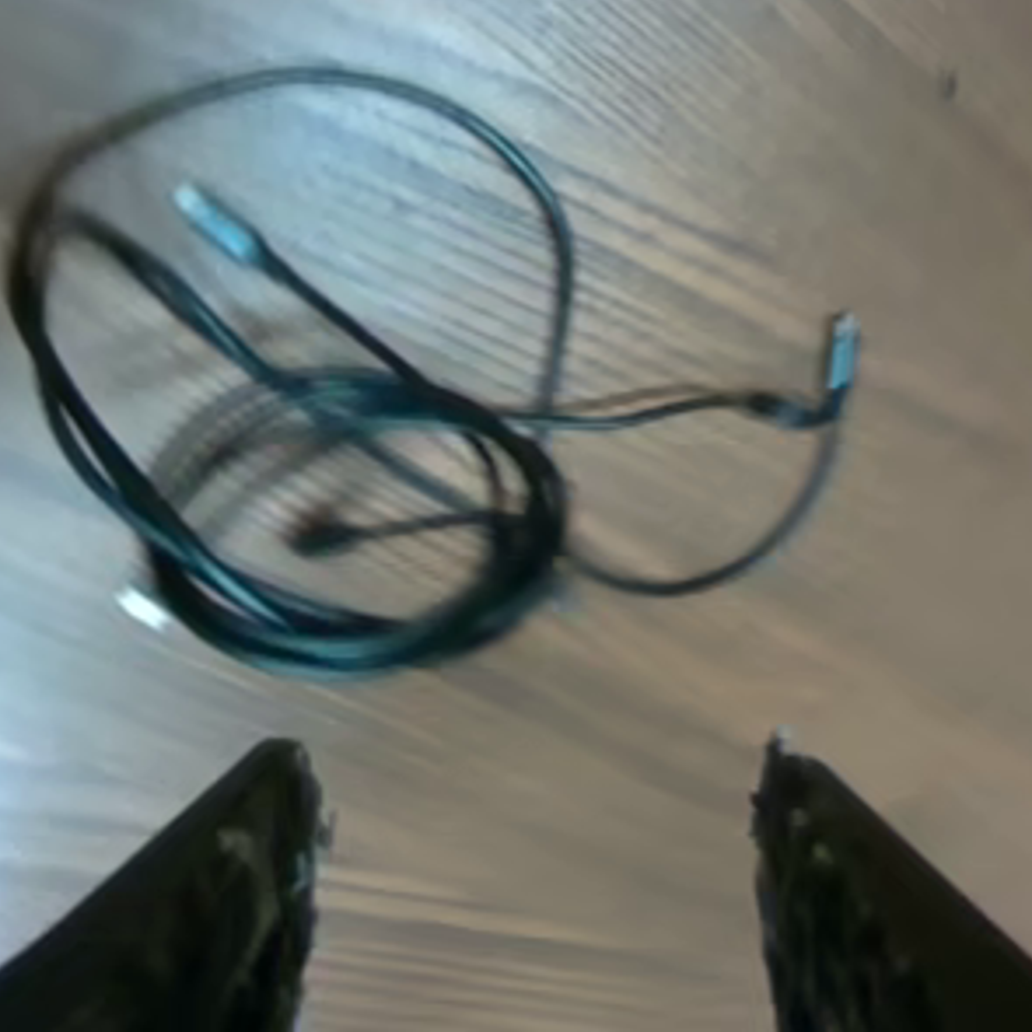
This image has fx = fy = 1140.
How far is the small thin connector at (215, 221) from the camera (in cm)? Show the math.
True size ≈ 3.4 cm
Edges: (176, 190), (264, 260)
Apparent size = √((264 − 176)² + (260 − 190)²) = 112 px
Depth = focal length × true size ÷ apparent size = 1140 × 3.4 ÷ 112 = 34.6 cm
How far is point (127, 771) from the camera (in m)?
0.400
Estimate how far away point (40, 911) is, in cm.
40.3
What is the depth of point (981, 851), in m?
0.578
